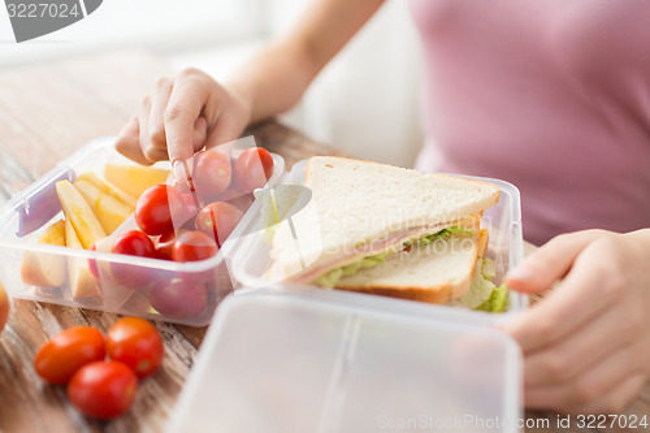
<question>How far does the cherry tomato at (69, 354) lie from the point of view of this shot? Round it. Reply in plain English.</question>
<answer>Approximately 14 inches.</answer>
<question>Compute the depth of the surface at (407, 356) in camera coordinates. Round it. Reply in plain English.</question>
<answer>That's 13 inches.</answer>
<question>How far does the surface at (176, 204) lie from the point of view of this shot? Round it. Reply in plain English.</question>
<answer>16 inches from the camera.</answer>
